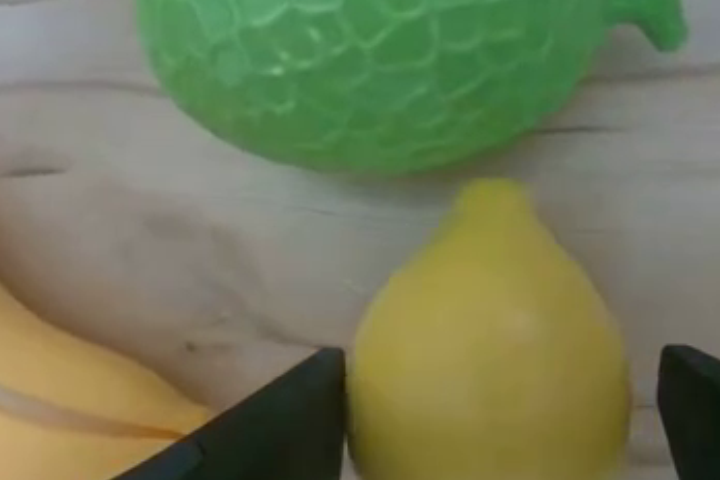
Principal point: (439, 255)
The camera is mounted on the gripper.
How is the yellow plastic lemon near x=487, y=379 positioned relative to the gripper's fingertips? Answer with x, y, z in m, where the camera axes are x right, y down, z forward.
(-0.005, -0.002, -0.020)

